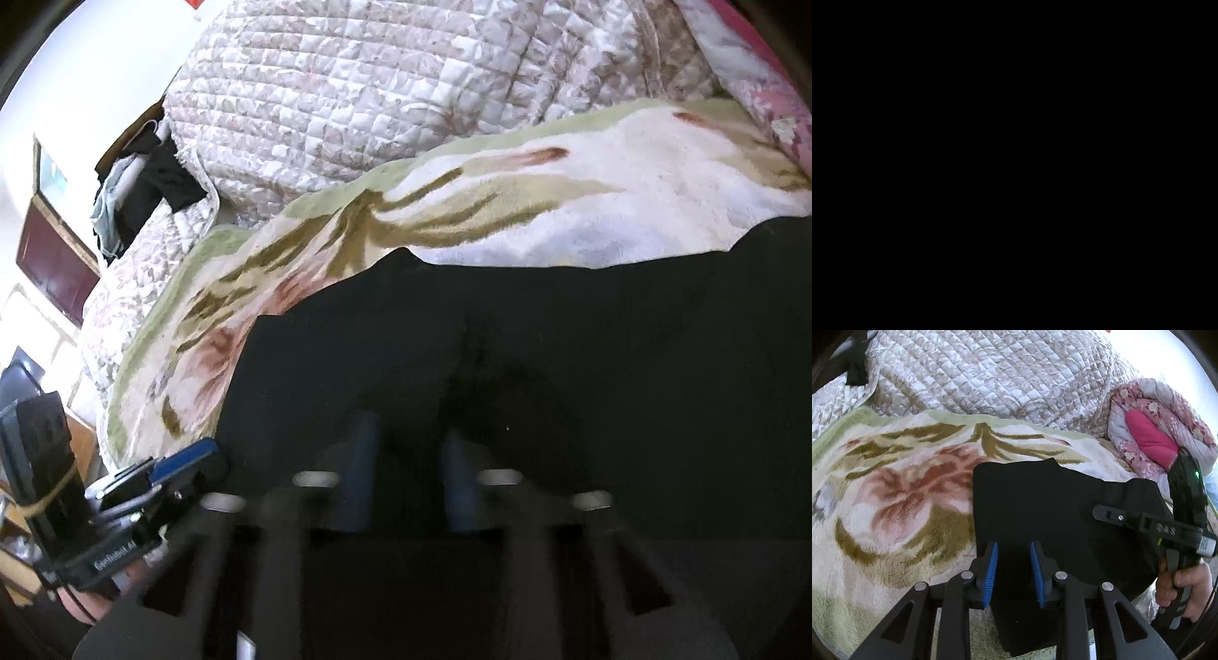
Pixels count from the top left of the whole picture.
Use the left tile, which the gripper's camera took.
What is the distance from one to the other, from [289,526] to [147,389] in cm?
44.7

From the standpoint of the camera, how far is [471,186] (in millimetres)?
221

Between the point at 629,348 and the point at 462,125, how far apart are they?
0.360 metres

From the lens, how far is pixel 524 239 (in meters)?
0.170

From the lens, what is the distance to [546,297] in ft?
0.407

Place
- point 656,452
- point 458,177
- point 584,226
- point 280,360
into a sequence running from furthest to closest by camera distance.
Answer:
point 458,177 → point 280,360 → point 584,226 → point 656,452

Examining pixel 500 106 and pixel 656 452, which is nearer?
pixel 656 452

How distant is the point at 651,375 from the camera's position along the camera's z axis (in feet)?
0.275

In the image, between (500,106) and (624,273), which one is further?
(500,106)

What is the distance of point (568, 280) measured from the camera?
12.2cm

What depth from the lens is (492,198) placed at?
0.200 metres

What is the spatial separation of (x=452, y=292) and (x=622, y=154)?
198 mm

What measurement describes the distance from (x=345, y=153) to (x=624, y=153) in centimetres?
36.5

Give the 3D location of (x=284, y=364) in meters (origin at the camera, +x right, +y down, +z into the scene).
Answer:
(-0.074, 0.015, 0.186)

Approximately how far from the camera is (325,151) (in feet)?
1.308

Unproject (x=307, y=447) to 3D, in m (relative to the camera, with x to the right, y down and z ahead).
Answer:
(-0.050, 0.054, 0.149)

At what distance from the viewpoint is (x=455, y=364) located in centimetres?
13.1
